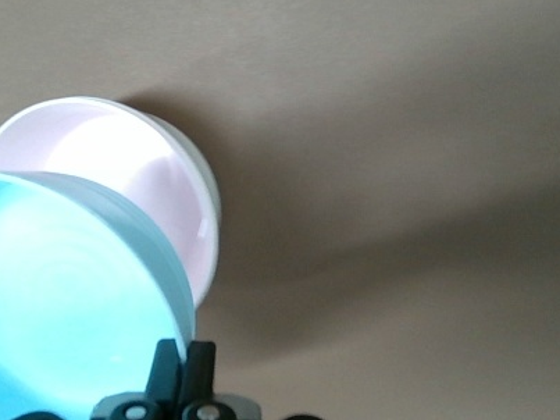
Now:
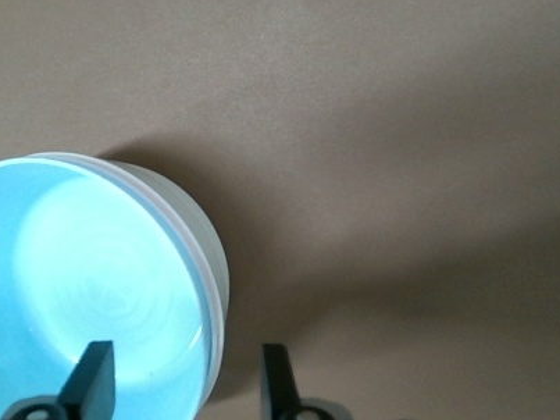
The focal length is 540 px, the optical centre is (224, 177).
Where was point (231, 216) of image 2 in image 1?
[225, 155]
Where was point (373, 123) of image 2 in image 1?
[343, 78]
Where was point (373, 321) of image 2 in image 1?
[339, 242]
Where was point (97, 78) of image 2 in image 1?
[112, 37]
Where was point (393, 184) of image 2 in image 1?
[359, 128]
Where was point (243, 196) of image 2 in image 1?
[235, 139]
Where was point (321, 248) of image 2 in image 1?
[299, 181]
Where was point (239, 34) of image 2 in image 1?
[235, 1]
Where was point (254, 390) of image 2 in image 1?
[242, 301]
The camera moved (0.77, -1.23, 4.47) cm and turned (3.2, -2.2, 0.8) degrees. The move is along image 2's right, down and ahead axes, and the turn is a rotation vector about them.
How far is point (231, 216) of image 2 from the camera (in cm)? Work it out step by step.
Match in image 1: (225, 155)
Lens distortion: small
Without the rotation = (225, 155) rotated by (-3.2, 2.2, -0.8) degrees = (246, 185)
Parallax in y = 185 - 216 = -31 px
Pixels from centre = 185 - 177 = 8 px
Depth = (focal length * move down - pixels from centre * move ahead) / parallax = (540 * (-1.23) - 8 * 4.47) / (-31) = (-664.2 - 35.76) / (-31) = -699.96 / (-31) = 22.6 cm
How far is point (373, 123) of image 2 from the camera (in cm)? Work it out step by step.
Match in image 1: (343, 78)
Lens distortion: small
Without the rotation = (343, 78) rotated by (-3.2, 2.2, -0.8) degrees = (363, 106)
Parallax in y = 106 - 123 = -17 px
Pixels from centre = 106 - 177 = -71 px
Depth = (focal length * move down - pixels from centre * move ahead) / parallax = (540 * (-1.23) - (-71) * 4.47) / (-17) = (-664.2 - (-317.37)) / (-17) = -346.83 / (-17) = 20.4 cm
